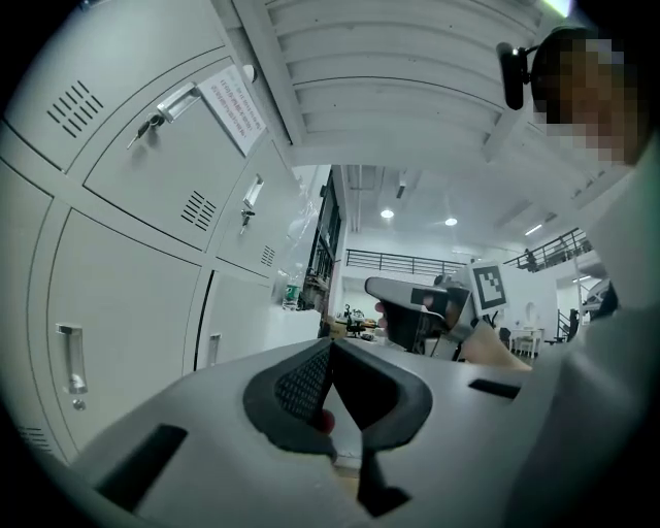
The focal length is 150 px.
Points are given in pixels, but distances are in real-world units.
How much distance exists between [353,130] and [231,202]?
145.0cm

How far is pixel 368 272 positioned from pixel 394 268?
104.2 cm

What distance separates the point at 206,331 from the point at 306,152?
62.48 inches

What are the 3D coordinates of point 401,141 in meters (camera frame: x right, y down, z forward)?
(0.610, -1.030, 1.082)

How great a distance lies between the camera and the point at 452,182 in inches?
135.97

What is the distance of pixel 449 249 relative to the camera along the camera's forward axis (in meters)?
5.530

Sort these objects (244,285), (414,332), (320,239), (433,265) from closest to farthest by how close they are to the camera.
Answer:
(414,332), (244,285), (320,239), (433,265)

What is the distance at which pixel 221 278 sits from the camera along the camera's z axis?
0.334 m

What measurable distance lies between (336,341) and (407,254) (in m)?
6.438

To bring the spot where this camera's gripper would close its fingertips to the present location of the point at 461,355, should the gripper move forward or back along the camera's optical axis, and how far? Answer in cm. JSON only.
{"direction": "forward", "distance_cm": 3.7}

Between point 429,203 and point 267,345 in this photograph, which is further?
point 429,203

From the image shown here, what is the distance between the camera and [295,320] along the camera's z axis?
66.9 centimetres

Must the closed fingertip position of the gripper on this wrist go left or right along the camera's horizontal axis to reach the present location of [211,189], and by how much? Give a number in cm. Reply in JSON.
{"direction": "left", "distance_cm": 26.7}

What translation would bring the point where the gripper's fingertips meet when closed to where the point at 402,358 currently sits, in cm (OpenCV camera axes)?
(3.3, 0.2, -3.4)

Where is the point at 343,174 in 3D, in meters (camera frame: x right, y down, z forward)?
(0.363, -2.414, 4.025)

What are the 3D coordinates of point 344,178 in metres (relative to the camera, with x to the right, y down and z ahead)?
(0.403, -2.363, 4.166)

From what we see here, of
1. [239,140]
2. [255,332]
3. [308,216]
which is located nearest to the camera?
[239,140]

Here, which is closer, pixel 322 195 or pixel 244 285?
pixel 244 285

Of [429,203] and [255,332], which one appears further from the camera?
[429,203]

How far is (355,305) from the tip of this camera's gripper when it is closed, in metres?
5.787

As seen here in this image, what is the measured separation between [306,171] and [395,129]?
114.9cm

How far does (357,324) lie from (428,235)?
4521 millimetres

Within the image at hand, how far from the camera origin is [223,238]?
13.02 inches

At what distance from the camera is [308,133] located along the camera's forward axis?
1314 mm

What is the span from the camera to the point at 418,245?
578.4 centimetres

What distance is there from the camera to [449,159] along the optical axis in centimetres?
103.2

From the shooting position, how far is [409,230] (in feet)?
19.074
